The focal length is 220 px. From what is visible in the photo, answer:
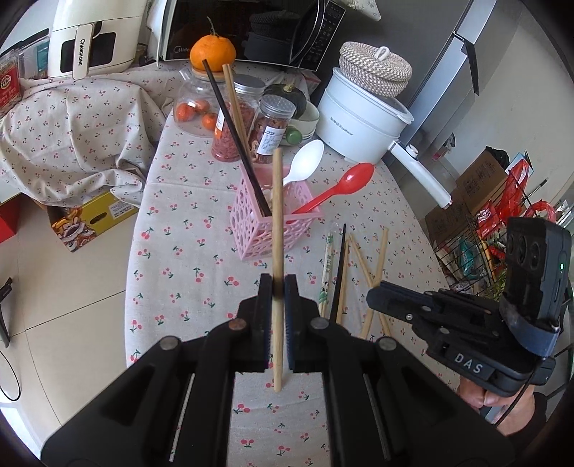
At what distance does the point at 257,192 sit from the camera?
0.238 metres

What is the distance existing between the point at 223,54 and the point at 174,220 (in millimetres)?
279

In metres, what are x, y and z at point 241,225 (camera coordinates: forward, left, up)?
(0.256, 0.041, 0.001)

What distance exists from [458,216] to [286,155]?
101.0 cm

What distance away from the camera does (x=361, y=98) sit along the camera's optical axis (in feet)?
1.237

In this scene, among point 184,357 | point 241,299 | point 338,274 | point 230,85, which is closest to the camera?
point 184,357

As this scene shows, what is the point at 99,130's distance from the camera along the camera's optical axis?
327mm

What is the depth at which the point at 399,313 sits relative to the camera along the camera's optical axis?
0.130m

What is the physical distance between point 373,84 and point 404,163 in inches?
8.15

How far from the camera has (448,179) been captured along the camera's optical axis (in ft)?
6.540

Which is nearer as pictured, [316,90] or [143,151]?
[143,151]

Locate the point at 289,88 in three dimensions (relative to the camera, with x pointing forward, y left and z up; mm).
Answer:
(388, -24, 278)

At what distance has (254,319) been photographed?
0.272 feet

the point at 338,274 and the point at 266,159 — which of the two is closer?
the point at 338,274

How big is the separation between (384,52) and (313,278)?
0.497 meters

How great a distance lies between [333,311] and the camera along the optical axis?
0.895 ft

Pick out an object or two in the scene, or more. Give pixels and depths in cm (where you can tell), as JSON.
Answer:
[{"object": "microwave", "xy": [250, 28]}, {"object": "white appliance", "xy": [89, 36]}, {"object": "orange", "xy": [213, 51], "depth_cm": 26.6}, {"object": "red spoon", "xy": [344, 187], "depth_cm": 20.5}, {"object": "pink perforated holder", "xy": [267, 224]}, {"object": "holder stand glass jars", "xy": [225, 143]}]

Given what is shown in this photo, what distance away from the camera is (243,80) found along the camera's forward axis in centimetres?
26.5
